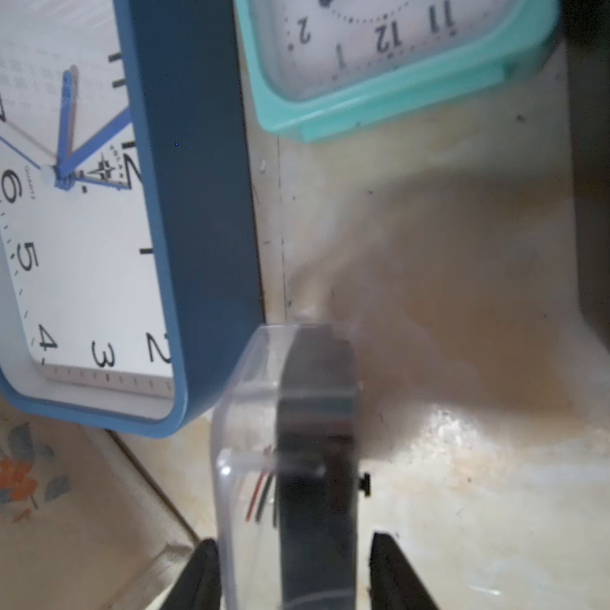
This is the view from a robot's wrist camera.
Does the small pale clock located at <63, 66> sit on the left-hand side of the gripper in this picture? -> Yes.
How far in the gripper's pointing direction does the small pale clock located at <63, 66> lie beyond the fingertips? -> Something like 7.6 centimeters.
